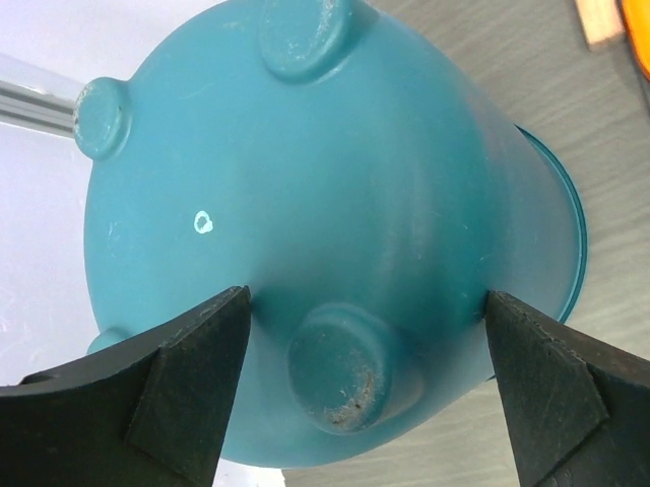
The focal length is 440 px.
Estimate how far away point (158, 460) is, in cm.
8.7
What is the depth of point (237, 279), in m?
0.15
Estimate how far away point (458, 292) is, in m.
0.14
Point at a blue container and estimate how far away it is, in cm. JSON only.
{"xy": [316, 175], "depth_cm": 13.8}
